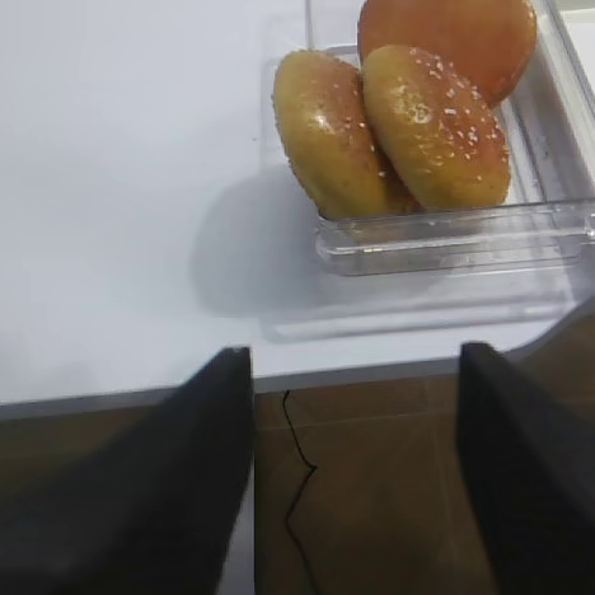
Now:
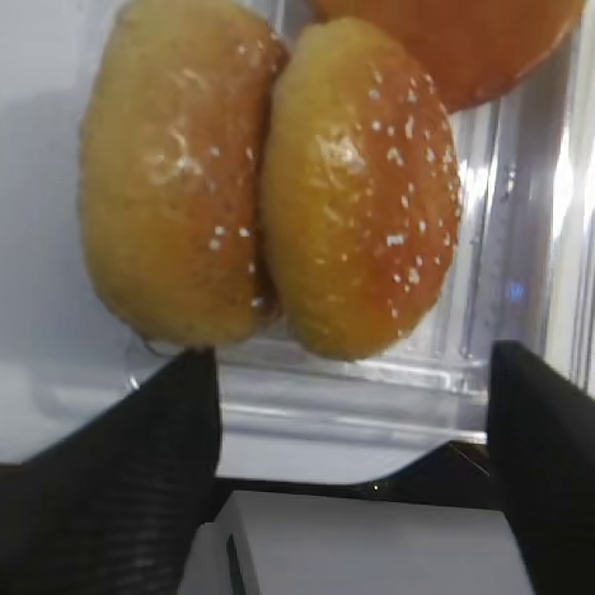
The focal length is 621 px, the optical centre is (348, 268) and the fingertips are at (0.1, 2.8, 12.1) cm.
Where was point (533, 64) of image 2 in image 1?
[520, 64]
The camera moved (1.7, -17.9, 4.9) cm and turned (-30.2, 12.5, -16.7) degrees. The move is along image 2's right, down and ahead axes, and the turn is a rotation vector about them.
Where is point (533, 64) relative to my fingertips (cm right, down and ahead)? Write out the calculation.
In image 1: (520, 64)
Lens distortion: small
With the camera's turn undone = (520, 64) rotated by (30.2, -12.5, 16.7) degrees = (540, -325)
Parallax in y = -325 - 64 = -389 px
Pixels from centre = -325 - 268 = -593 px
Depth = (focal length · move down - pixels from centre · move ahead) / parallax = (621 · (-17.9) - (-593) · 4.9) / (-389) = (-11115.9 - (-2905.7)) / (-389) = -8210.2 / (-389) = 21.1 cm
Right of the camera = (x - centre x) · depth / focal length = (533 - 348) · 21.1 / 621 = 6.3 cm
Down from the camera = (y - centre y) · depth / focal length = (64 - 268) · 21.1 / 621 = -6.9 cm
Offset = (right, down, depth) - fingertips = (6.3, -6.9, 21.1) - (0.1, 2.8, 12.1) = (6.2, -9.7, 9.0) cm
Between the fingers? no
